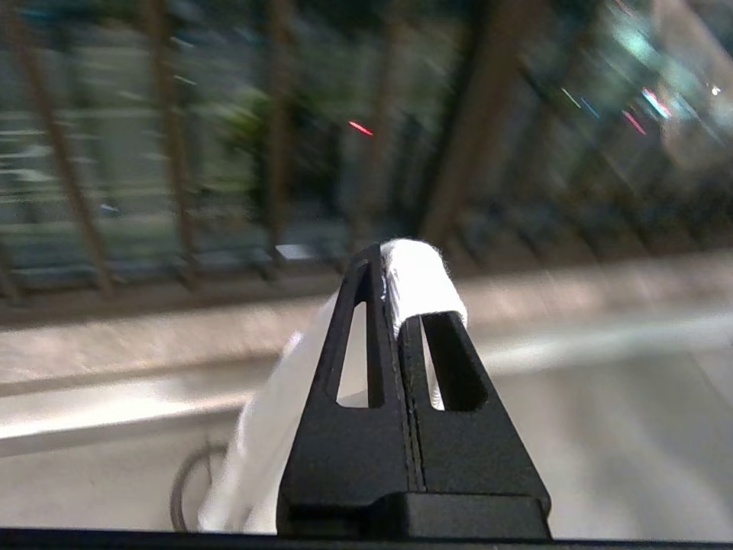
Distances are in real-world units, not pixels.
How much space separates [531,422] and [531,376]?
115 millimetres

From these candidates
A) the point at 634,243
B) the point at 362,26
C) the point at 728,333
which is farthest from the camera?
the point at 728,333

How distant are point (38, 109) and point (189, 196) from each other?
20.5 cm

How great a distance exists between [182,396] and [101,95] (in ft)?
1.825

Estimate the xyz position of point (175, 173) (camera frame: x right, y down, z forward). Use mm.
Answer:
(-250, -132, 640)

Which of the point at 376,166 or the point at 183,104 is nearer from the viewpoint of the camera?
the point at 183,104

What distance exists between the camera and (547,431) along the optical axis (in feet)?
3.542

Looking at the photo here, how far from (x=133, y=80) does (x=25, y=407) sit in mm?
603

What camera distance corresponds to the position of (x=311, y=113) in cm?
64.7

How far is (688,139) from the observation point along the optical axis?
33.89 inches

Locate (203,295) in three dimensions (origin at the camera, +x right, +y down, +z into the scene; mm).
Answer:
(-263, 33, 787)

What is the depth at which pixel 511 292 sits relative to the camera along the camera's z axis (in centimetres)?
95.0

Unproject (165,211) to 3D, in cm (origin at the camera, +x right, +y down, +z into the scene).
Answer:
(-28.7, -9.0, 69.3)

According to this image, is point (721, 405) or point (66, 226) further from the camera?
point (721, 405)

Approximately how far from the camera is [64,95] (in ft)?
1.749

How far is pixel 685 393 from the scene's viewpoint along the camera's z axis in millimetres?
1201

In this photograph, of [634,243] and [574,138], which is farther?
[634,243]

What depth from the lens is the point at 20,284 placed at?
0.700 metres

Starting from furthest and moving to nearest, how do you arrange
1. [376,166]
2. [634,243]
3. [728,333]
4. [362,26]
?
1. [728,333]
2. [634,243]
3. [376,166]
4. [362,26]

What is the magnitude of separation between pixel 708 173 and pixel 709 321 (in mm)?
480

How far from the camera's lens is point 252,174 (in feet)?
2.267

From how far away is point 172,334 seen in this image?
0.785 metres

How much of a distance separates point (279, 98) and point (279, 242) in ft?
0.899
